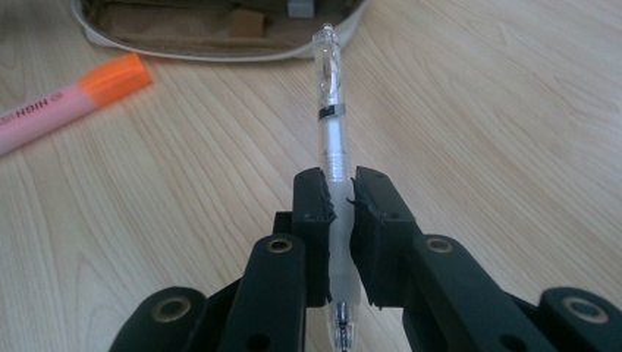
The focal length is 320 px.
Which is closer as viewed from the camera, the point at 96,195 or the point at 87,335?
the point at 87,335

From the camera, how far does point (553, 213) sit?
0.16m

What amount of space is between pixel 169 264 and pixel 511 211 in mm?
173

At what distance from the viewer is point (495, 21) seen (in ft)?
0.72

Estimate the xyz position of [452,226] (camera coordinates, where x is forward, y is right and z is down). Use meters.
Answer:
(0.157, 0.070, 0.025)

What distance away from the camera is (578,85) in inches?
7.48

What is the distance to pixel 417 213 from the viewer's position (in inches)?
6.36

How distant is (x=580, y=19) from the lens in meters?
0.21

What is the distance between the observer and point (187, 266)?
158 mm

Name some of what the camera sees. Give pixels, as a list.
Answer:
- clear pen [332, 132]

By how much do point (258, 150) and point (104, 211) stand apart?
92 mm

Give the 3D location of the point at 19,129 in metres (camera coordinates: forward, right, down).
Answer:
(0.194, -0.178, -0.028)

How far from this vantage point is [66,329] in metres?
0.15

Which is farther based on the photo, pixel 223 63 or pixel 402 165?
pixel 223 63

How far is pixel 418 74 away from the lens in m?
0.20

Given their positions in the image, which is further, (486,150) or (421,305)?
(486,150)

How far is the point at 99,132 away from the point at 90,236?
71 mm

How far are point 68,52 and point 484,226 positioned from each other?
1.012ft
